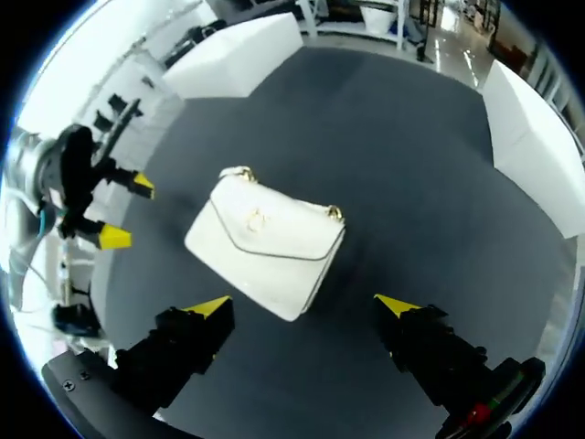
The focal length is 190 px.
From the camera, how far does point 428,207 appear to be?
247mm

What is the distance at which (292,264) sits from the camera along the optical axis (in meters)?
0.22

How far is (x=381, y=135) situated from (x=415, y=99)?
156mm

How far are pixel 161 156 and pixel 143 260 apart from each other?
306mm

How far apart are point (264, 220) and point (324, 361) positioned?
0.704 feet

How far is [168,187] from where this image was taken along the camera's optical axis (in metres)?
0.39

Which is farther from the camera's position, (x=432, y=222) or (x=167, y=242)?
(x=167, y=242)

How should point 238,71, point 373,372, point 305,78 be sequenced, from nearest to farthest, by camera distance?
point 373,372
point 238,71
point 305,78

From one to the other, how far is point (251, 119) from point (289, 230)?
0.987ft

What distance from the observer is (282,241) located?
8.80 inches

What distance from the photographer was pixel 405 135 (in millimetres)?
282

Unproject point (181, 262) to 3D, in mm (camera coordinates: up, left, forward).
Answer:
(-69, 239, 328)

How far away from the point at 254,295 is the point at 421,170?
0.31 m

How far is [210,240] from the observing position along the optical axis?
25.0 cm

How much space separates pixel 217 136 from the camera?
0.39 meters

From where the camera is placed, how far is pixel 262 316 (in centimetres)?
26.7

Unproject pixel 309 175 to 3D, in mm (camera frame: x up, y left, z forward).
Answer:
(85, -12, 304)

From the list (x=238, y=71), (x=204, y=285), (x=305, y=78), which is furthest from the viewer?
(x=305, y=78)

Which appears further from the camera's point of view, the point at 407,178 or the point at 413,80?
the point at 413,80

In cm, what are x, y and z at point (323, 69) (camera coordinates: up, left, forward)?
(40.3, -5.4, 37.3)

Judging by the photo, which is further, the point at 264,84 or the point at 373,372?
the point at 264,84

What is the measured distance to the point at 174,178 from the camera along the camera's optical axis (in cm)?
39.4

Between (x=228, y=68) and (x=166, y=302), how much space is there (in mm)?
536
